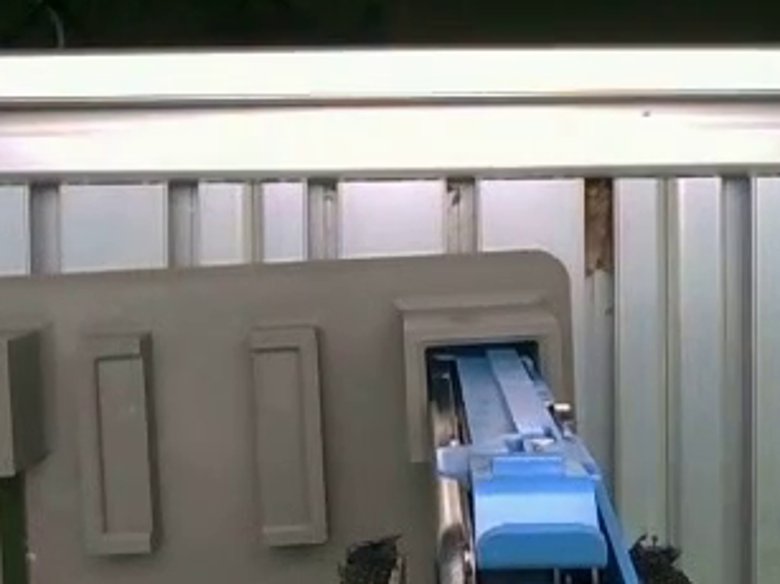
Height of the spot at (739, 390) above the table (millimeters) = 0
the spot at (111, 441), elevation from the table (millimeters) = 16
